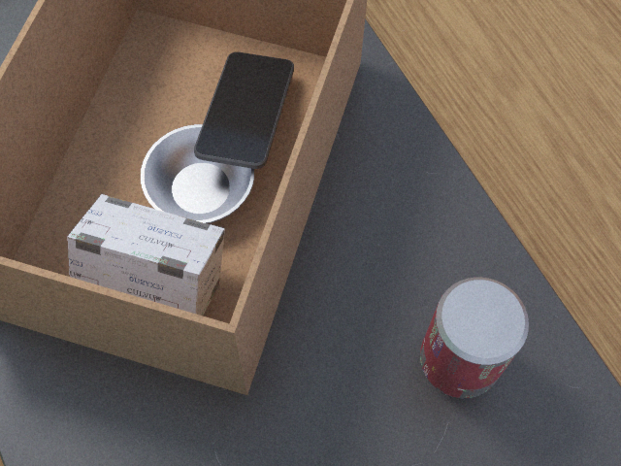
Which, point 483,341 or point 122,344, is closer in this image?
point 483,341

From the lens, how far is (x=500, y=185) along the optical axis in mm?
1627

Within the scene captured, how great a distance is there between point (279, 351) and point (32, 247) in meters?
0.260

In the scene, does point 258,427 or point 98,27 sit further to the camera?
point 98,27

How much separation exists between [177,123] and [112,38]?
0.386 feet

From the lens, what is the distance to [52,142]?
832 millimetres

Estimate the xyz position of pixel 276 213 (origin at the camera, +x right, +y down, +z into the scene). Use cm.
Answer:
(-2.6, -1.5, 65.4)

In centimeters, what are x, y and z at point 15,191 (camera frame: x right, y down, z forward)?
(-26.9, -3.8, 78.3)

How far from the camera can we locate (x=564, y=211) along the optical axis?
1606mm

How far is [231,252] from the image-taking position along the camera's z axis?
822 mm

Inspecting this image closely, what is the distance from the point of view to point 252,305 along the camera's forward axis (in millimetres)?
659

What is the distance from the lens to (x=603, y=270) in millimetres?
1554

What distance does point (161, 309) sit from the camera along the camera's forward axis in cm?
61.9

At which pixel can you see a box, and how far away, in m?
[147, 253], 0.727 m

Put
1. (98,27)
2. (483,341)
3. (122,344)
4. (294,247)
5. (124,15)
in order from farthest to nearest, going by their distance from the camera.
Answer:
1. (124,15)
2. (98,27)
3. (294,247)
4. (122,344)
5. (483,341)

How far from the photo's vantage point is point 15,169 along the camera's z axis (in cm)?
77.1

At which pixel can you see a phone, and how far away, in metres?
[245,111], 0.845 metres

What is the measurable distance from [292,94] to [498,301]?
1.107 ft

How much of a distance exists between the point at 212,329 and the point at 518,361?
310 millimetres
